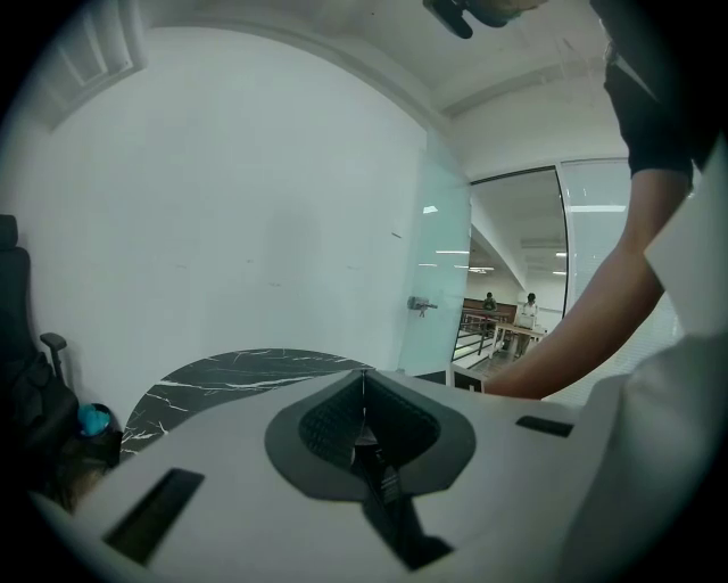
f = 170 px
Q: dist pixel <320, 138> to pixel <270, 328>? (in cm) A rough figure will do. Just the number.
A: 98
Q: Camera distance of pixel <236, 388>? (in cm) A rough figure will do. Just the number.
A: 37
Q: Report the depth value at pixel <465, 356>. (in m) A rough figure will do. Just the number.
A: 3.04
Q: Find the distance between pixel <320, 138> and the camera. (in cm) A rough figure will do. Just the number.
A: 71
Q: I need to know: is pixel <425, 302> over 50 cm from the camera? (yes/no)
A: yes
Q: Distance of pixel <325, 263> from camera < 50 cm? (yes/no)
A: no
